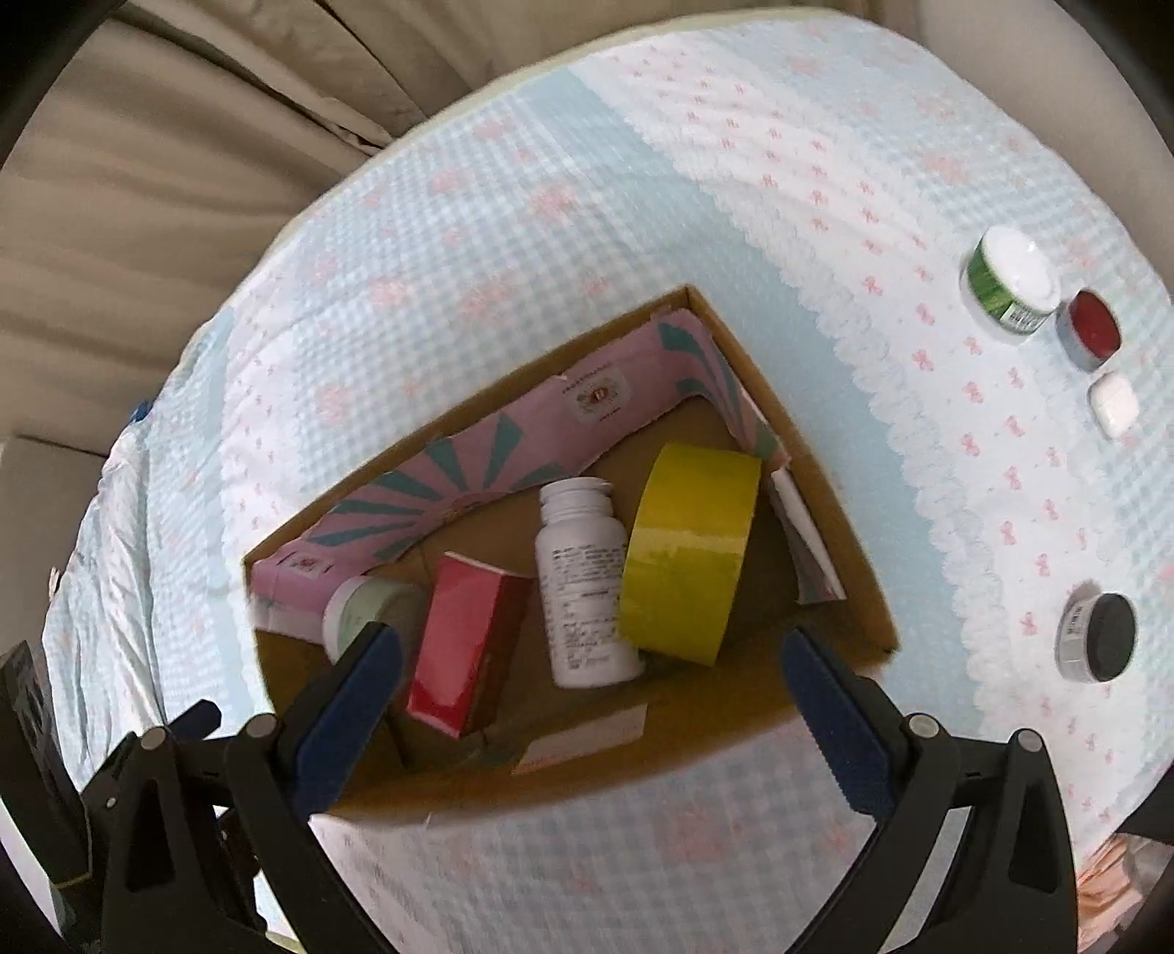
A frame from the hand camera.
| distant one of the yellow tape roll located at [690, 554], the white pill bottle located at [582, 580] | The white pill bottle. |
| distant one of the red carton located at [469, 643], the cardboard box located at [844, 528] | The red carton. |
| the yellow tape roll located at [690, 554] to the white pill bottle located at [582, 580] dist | 72 millimeters. |
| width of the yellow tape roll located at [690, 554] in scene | 41 millimeters. |
